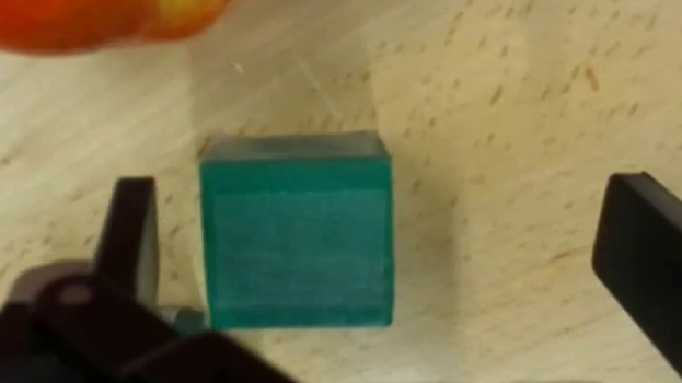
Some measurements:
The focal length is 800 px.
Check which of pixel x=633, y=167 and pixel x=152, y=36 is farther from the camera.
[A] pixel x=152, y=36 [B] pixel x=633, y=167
B
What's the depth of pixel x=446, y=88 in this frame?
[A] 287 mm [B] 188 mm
B
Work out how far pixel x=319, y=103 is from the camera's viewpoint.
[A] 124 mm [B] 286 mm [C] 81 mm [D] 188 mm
D
